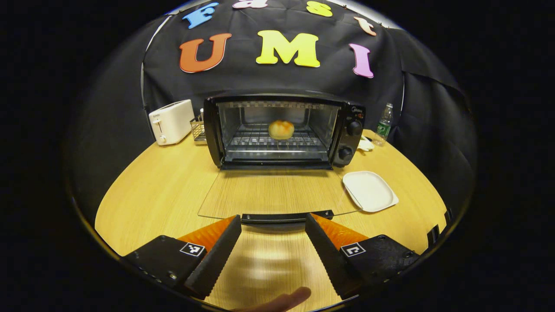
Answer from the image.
Question: How far off is pixel 276,126 from whoever took this picture?
Answer: Its depth is about 33.4 cm.

Question: Measure the oven at 349,140 to the wooden table at 160,190, straight line.
Answer: Roughly 45.5 cm in a straight line.

Question: Compute the depth of the wooden table at 160,190 in camera coordinates.
Answer: Estimated at 23.7 cm.

Question: Distance from camera to the oven at 349,140: does it exceed 17 cm?
Answer: Yes.

Question: How far off is pixel 247,186 from whoever took this picture?
Answer: 27.9 cm, roughly.

Question: How far is pixel 190,115 from me, looking through this camera?
Answer: The depth is 48.6 cm.

